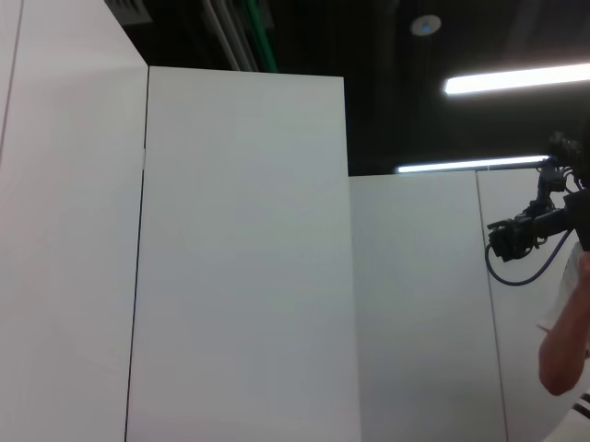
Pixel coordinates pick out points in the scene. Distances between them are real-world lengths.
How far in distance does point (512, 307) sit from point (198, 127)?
36.25 inches

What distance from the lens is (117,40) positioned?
93.8 cm

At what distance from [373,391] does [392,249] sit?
14.95 inches

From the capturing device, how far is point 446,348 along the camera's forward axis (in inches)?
56.37

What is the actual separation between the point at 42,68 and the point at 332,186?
53.5 cm

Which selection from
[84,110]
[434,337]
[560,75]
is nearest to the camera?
[84,110]

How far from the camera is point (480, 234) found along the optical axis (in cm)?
151.6

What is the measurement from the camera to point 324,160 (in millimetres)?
1063

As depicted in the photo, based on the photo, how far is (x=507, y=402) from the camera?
137.2 centimetres

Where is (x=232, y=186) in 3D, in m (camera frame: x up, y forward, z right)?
(0.068, 1.019, -0.102)

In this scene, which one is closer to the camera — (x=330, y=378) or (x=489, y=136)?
(x=330, y=378)

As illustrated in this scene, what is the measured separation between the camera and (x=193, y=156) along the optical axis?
102.9 cm

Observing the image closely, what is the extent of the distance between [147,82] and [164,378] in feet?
1.812

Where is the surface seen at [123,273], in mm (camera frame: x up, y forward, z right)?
(-77, 870, -254)

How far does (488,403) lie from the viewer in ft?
4.517

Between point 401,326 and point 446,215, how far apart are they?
0.335 metres

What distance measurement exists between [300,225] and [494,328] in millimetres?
704

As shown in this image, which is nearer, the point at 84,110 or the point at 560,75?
the point at 84,110

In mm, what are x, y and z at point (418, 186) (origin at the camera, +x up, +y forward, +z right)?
(105, 1592, 366)

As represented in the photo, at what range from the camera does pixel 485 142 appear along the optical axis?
4.685 meters

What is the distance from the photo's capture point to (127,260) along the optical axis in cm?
88.7

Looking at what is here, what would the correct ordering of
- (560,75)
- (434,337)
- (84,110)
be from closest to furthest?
(84,110)
(434,337)
(560,75)

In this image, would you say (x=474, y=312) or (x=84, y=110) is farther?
(x=474, y=312)
